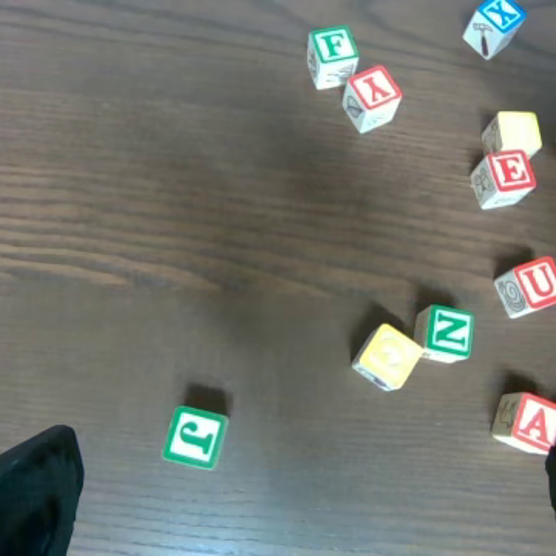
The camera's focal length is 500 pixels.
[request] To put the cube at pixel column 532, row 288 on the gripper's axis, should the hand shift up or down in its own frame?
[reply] Down
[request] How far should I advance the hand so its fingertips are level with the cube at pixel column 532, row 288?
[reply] 22.2 centimetres
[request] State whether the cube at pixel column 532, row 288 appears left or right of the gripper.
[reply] Right
